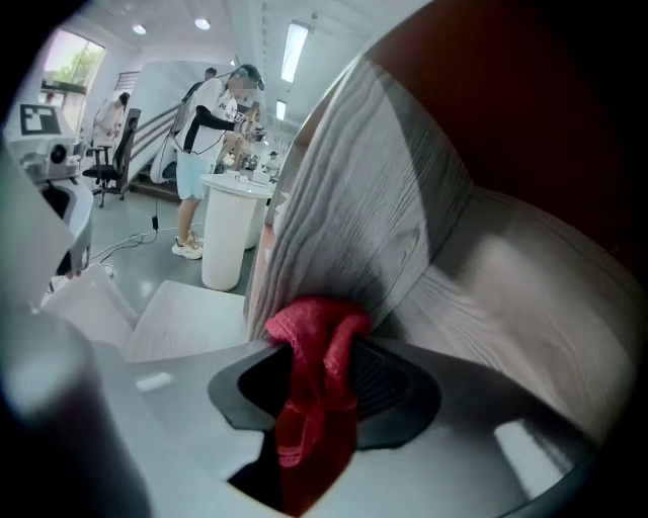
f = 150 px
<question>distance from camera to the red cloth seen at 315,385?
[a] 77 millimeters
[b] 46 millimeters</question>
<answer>a</answer>
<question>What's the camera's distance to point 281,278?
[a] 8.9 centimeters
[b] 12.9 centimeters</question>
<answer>a</answer>
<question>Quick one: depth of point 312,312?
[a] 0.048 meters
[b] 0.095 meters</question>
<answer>b</answer>
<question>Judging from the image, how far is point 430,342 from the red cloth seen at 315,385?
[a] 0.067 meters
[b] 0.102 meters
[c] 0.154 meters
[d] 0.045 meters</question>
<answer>b</answer>
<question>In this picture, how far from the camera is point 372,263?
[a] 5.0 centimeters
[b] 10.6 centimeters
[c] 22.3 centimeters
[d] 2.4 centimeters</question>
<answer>b</answer>
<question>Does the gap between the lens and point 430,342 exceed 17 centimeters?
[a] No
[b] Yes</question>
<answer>a</answer>
